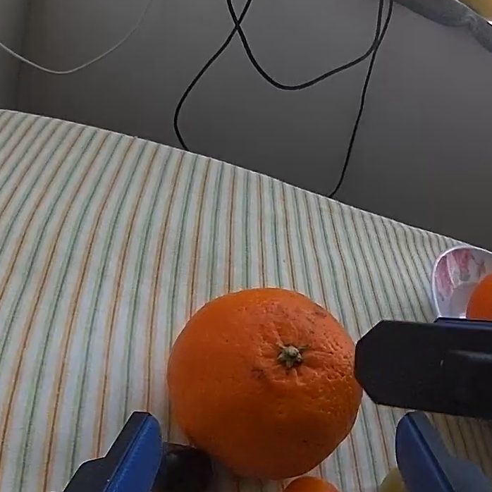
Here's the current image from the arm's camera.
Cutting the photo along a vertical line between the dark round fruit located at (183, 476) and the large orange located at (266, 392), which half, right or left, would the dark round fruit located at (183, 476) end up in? Left.
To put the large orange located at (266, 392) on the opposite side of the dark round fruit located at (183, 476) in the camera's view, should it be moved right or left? Left.
